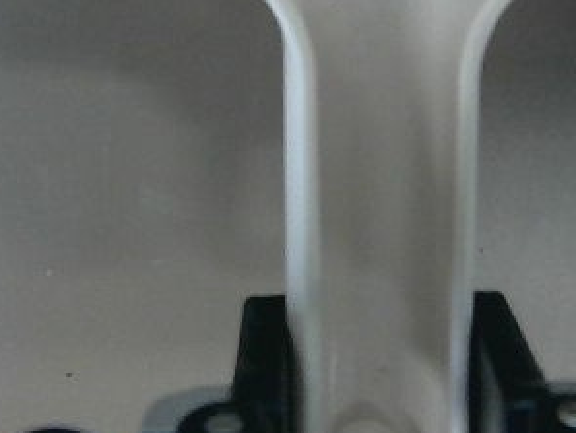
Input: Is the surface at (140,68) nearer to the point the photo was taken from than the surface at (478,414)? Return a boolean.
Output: False
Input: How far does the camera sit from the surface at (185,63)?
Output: 21.5 cm
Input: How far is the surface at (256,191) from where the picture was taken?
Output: 23.2 cm
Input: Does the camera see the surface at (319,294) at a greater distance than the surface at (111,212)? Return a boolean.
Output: False
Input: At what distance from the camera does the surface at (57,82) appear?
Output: 21.7 cm
